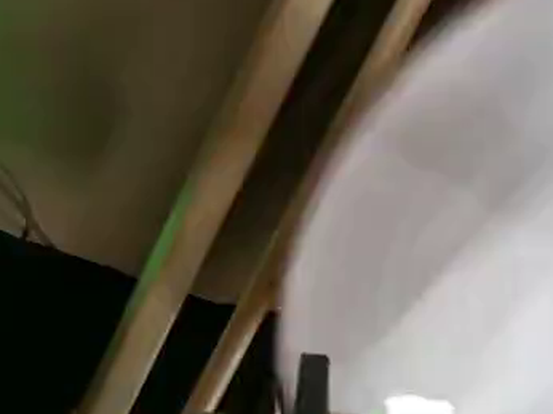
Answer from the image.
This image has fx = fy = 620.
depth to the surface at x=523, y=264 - 8.0 inches.
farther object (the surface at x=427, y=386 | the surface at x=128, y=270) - The surface at x=128, y=270.
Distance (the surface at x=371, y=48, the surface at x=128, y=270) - 22.3 inches.
